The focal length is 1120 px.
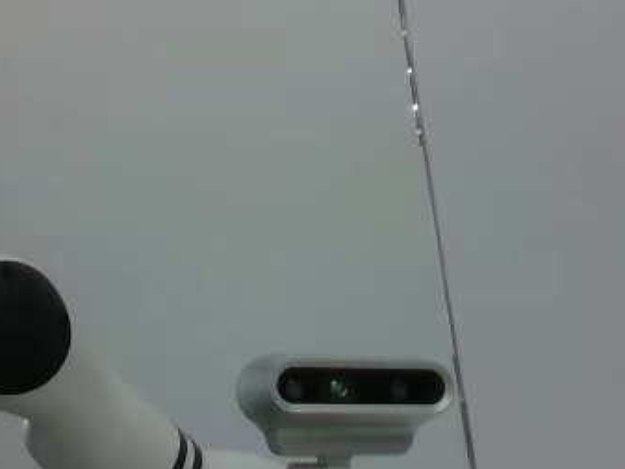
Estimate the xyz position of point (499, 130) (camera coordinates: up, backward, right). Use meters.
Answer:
(0.077, -0.833, 0.138)

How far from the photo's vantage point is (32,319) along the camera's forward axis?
19.15 inches

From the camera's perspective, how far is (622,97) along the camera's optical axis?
2.730ft

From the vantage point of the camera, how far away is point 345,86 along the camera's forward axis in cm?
83.6

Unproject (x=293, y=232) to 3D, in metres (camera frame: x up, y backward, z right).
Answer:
(0.001, -0.835, -0.014)

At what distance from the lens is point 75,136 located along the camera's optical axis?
83.4cm

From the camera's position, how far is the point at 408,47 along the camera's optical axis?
835 millimetres

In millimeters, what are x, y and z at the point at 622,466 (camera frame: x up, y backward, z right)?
(-171, -836, 228)

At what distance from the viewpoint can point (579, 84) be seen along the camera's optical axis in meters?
0.832

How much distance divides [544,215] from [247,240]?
22.0 centimetres

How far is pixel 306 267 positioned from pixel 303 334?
50 mm

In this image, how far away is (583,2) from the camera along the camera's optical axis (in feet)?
2.728

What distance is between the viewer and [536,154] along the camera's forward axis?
83.2 centimetres

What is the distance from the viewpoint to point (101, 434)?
0.533 metres

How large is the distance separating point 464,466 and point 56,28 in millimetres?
444

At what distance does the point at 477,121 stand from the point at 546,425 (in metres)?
0.231

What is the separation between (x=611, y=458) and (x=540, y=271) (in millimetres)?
148

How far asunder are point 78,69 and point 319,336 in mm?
268
